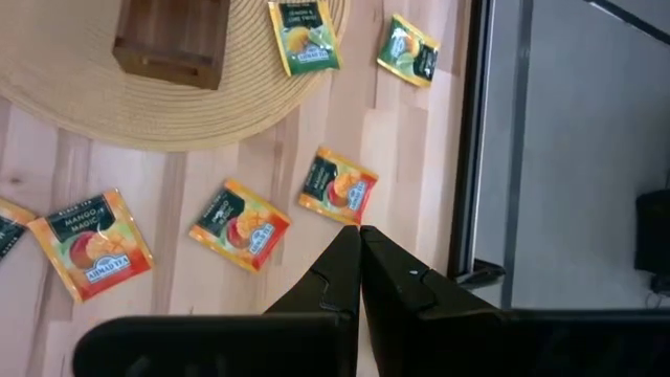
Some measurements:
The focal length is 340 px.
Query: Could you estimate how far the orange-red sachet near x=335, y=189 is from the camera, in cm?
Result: 36.8 cm
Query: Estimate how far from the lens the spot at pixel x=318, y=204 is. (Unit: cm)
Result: 36.1 cm
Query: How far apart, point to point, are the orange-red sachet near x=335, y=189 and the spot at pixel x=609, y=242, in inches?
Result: 92.5 in
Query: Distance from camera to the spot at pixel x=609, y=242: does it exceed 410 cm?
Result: No
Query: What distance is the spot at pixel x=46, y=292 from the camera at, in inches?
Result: 10.7 in
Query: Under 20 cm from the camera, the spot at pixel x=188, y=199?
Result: No
